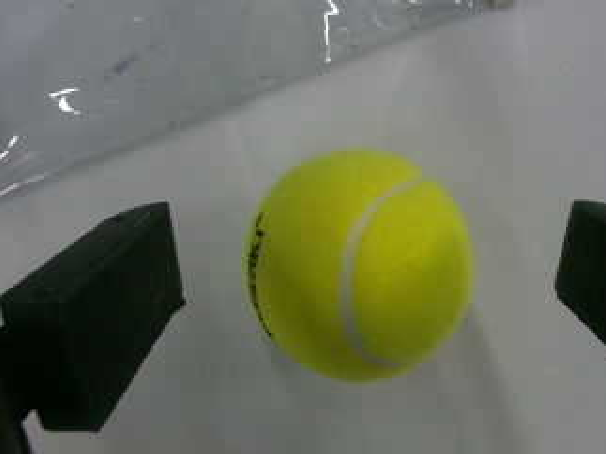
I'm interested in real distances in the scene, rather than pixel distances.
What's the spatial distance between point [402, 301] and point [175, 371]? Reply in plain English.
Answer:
About 0.102 m apart.
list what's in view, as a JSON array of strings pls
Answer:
["yellow tennis ball", "clear plastic sheet or bag", "black gripper fingers", "white surface"]
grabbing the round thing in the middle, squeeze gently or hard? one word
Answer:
Gently
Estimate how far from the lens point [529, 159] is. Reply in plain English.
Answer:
I'd estimate 0.155 m.
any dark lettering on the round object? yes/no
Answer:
Yes, on its left side.
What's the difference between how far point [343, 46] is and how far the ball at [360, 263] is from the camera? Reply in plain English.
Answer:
About 0.075 m further away.
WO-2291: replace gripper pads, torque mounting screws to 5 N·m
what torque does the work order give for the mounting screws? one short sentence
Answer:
The mounting screws should be torqued to 5 N·m.
